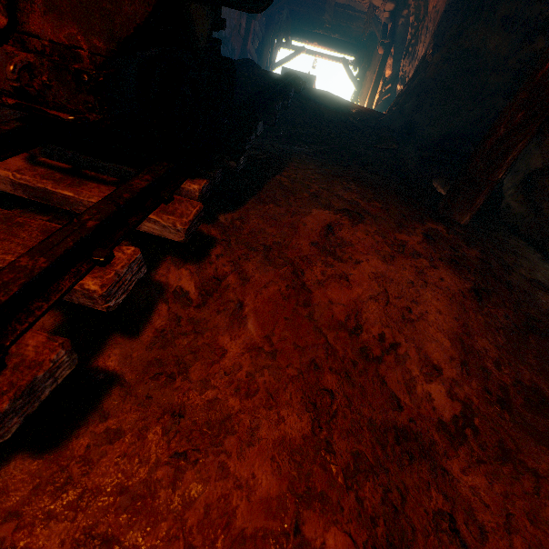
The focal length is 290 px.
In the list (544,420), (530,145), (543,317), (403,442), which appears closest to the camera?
(403,442)

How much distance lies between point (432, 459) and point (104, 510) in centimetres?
103

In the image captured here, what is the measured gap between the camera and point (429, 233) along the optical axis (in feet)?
6.32

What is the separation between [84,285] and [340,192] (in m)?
1.74

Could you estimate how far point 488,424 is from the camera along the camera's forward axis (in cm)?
116

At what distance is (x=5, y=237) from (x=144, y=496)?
917mm

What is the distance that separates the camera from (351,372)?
1.19m

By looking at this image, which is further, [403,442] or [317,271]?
[317,271]

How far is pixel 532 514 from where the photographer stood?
91cm

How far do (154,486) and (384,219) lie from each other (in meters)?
1.81

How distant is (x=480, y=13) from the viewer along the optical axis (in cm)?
385

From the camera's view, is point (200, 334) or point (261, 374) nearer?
point (261, 374)

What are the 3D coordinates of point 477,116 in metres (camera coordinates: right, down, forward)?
(2.59, -2.01, 3.67)

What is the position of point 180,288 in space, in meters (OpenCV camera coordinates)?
(-0.43, 0.06, 1.34)

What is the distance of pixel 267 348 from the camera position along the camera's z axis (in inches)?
47.1

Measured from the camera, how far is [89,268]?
3.04ft

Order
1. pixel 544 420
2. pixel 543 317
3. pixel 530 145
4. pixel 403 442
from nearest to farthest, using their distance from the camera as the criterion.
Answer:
pixel 403 442
pixel 544 420
pixel 543 317
pixel 530 145

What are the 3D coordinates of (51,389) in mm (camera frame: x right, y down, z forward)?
(-571, 294, 752)

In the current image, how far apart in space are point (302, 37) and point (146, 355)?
15654 mm

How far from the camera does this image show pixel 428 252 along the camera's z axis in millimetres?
1755

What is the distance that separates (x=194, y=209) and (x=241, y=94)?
2.35 meters

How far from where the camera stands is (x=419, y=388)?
4.00ft
